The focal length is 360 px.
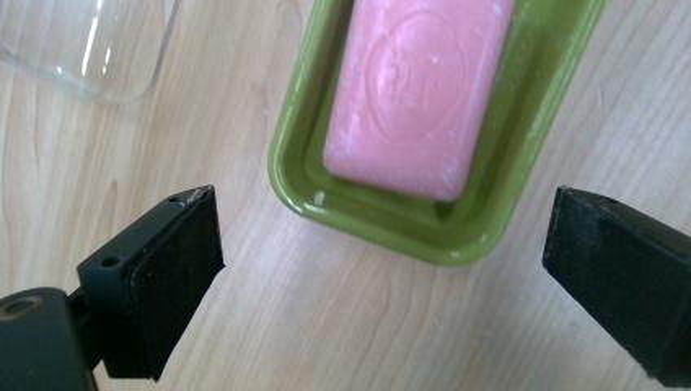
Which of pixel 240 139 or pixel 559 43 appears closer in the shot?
pixel 559 43

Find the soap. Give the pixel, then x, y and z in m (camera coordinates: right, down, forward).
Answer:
(419, 90), at (0.024, -0.035, 0.117)

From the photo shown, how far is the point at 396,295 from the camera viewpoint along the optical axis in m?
0.173

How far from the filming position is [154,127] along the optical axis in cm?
18.1

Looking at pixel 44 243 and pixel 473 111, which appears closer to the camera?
pixel 473 111

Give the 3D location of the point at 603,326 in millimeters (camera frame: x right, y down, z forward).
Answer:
(57, 29, 78)

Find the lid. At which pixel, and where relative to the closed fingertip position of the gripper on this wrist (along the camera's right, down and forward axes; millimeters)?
(80, 49), offset (-146, -82, 66)

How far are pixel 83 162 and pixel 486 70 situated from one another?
20.4 centimetres

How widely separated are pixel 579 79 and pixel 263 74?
0.457 feet

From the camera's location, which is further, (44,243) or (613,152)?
(44,243)

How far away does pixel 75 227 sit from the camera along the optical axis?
0.197m

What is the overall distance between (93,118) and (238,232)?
9.9 cm

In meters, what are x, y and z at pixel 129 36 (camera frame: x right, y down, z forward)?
(-0.108, -0.080, 0.175)

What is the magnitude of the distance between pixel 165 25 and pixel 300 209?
0.120 m

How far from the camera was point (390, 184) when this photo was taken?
0.126 metres

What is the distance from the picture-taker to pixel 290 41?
163mm

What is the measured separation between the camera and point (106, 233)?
19.4 centimetres

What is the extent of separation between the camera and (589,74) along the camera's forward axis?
0.147 metres

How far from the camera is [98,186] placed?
191mm
